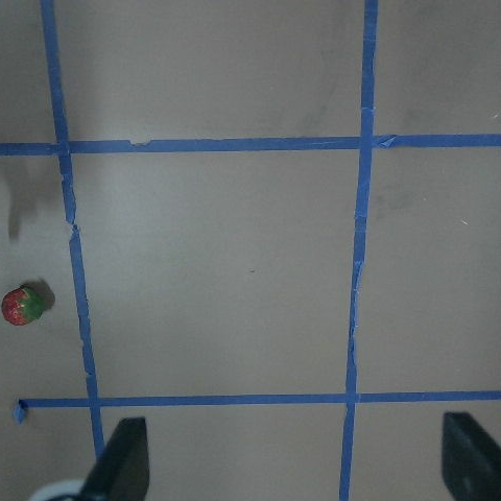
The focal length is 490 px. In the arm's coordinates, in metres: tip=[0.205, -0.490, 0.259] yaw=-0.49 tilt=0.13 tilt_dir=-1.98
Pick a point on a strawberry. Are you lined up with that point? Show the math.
Strawberry: at (22, 307)
Going straight down, the gripper lands at: (268, 249)
Gap right in the image ≈ -0.204 m
Gap up in the image ≈ -0.038 m
Image right, in the arm's axes = (cos(yaw), sin(yaw)) = (cos(-0.49), sin(-0.49)) = (0.882, -0.471)
Image up, in the arm's axes = (-sin(yaw), cos(yaw)) = (0.471, 0.882)
Move = gap right × image right + gap up × image up = -0.204 × (0.882, -0.471) + (-0.038) × (0.471, 0.882) = (-0.198, 0.063) m
Target = tip + move = (0.205, -0.490) + (-0.198, 0.063) = (0.007, -0.427) m
Length of the move = √((-0.198)² + 0.063²) = 0.208 m
Lined up (within 0.02 m)? 0.208 ≥ 0.02, so no
